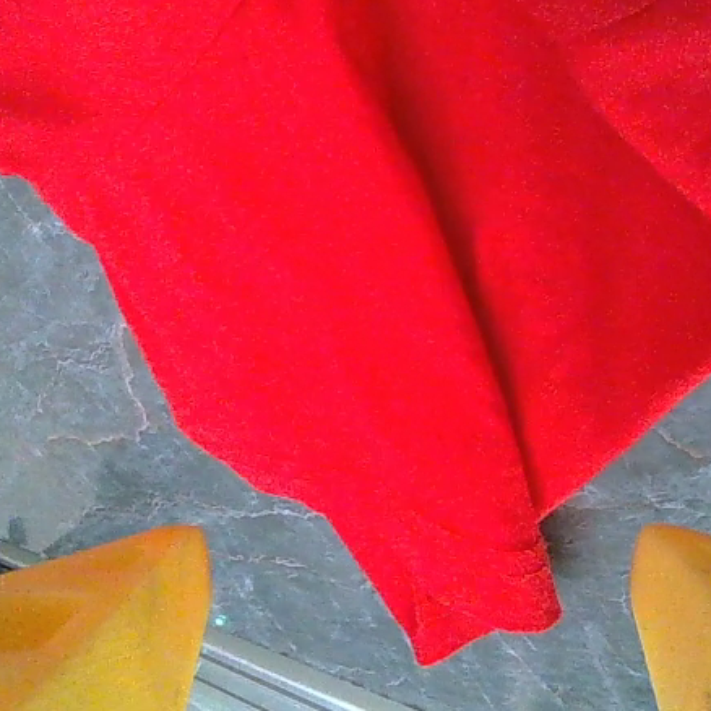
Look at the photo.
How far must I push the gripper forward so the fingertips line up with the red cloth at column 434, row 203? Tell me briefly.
Approx. 51 mm.

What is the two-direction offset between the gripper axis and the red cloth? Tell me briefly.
Adjust 3 mm to the right and 38 mm up.

